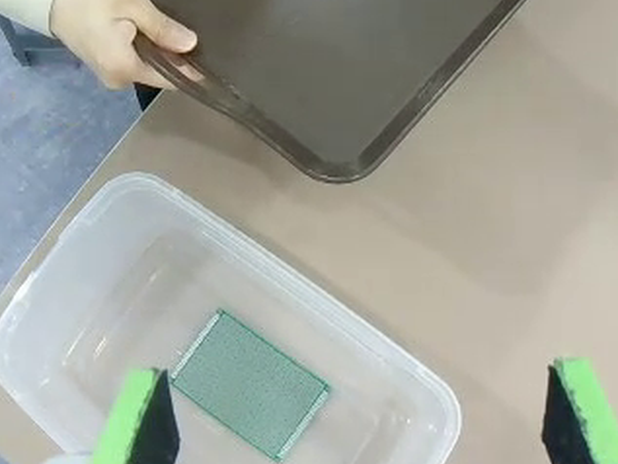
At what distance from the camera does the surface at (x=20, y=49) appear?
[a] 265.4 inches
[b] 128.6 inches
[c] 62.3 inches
c
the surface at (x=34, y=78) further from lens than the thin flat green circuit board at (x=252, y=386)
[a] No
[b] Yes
b
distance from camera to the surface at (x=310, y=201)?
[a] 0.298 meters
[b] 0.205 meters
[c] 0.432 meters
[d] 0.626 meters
d
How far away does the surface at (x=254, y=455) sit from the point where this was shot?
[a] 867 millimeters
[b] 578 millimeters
b
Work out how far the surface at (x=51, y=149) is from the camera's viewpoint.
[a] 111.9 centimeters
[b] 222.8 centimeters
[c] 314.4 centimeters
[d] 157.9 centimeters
d
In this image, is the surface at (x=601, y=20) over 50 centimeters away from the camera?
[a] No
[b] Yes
b
